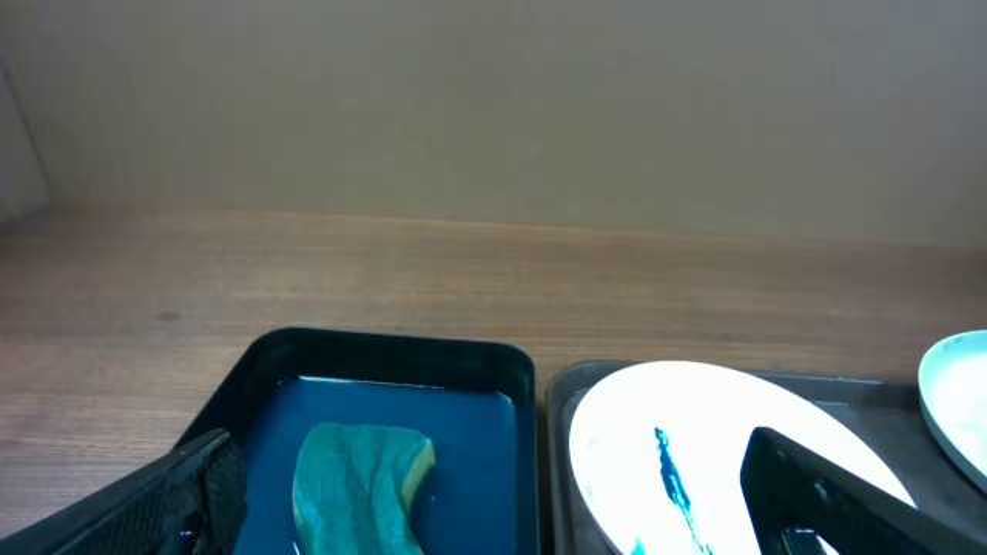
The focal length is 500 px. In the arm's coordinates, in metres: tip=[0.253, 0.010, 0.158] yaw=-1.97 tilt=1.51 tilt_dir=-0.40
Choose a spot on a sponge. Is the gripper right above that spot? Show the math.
Sponge: pixel (364, 463)
Going straight down, the gripper lands: below the picture
Offset right in the picture: about -0.059 m
Offset up in the picture: about 0.113 m
Picture right, in the arm's axes = (cos(yaw), sin(yaw)) = (cos(-1.97), sin(-1.97)) = (-0.389, -0.921)
Picture up, in the arm's axes = (-sin(yaw), cos(yaw)) = (0.921, -0.389)
Move = offset right * picture right + offset up * picture up = -0.059 * (-0.389, -0.921) + 0.113 * (0.921, -0.389) = (0.127, 0.010) m
Goal = tip + move = (0.253, 0.010) + (0.127, 0.010) = (0.380, 0.020) m
Distance to move = sqrt(0.127^2 + 0.010^2) = 0.127 m
Lined up (within 0.02 m)? 0.127 >= 0.02, so no
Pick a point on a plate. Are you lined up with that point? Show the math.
Plate: pixel (666, 418)
Going straight down, the gripper lands: below the picture
Offset right in the picture: about 0.127 m
Offset up in the picture: about 0.184 m
Picture right, in the arm's axes = (cos(yaw), sin(yaw)) = (cos(-1.97), sin(-1.97)) = (-0.389, -0.921)
Picture up, in the arm's axes = (-sin(yaw), cos(yaw)) = (0.921, -0.389)
Move = offset right * picture right + offset up * picture up = 0.127 * (-0.389, -0.921) + 0.184 * (0.921, -0.389) = (0.120, -0.189) m
Goal = tip + move = (0.253, 0.010) + (0.120, -0.189) = (0.373, -0.179) m
Distance to move = sqrt(0.120^2 + (-0.189)^2) = 0.224 m
Lined up (within 0.02 m)? 0.224 >= 0.02, so no
